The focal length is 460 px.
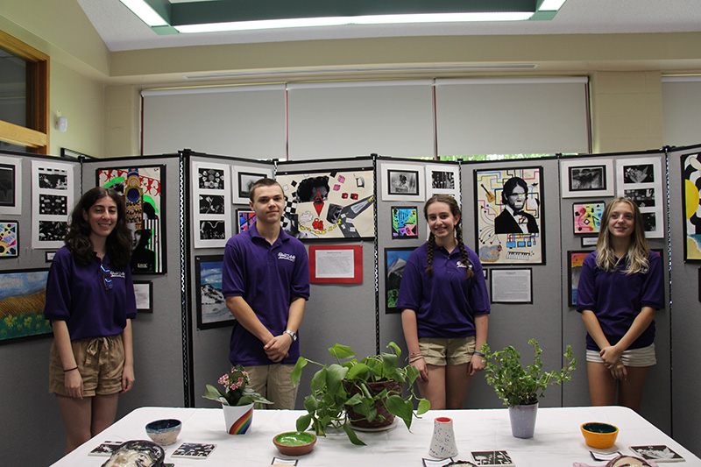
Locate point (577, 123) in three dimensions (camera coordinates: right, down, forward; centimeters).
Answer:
(223, -108, 453)

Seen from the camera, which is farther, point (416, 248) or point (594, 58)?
point (594, 58)

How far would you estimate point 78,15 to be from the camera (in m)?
4.02

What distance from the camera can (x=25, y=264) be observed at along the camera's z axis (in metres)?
2.64

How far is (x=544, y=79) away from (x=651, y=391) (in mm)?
2958

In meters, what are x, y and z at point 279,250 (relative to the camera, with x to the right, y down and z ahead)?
(-0.40, 0.09, 2.57)

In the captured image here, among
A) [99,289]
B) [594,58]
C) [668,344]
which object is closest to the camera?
[99,289]

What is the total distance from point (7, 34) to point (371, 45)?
297 cm

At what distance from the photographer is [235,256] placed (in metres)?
2.48

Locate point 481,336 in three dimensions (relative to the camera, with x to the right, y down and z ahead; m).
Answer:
(0.76, 0.60, 2.67)

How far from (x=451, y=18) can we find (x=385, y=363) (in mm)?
1507

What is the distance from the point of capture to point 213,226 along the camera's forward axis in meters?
2.88

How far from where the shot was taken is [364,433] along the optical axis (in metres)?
1.50

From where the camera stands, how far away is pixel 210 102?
15.6 ft

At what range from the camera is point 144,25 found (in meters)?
4.11

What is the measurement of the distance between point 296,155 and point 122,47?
1.96 m

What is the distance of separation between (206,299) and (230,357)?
447 mm

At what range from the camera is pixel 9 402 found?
2.52m

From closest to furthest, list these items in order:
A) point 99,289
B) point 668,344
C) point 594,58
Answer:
point 99,289 → point 668,344 → point 594,58

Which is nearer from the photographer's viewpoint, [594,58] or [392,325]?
[392,325]

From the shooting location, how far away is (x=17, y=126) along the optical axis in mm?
3750

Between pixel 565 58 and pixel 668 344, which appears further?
pixel 565 58

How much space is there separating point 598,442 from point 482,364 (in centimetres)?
123
